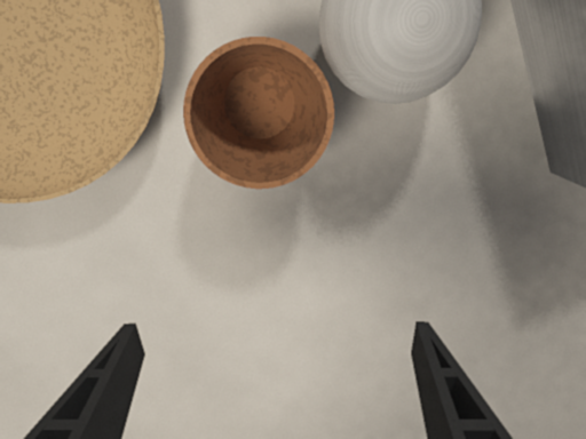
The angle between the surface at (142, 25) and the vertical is 53 degrees.
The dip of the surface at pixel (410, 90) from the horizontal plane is 54 degrees.
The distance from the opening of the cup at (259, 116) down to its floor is 0.039 m.
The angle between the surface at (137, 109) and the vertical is 46 degrees.
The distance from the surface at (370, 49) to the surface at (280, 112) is 0.061 m.
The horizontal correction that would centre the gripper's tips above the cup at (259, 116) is 0.058 m.
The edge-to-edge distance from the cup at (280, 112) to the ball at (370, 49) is 0.006 m.
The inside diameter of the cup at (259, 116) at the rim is 0.048 m.
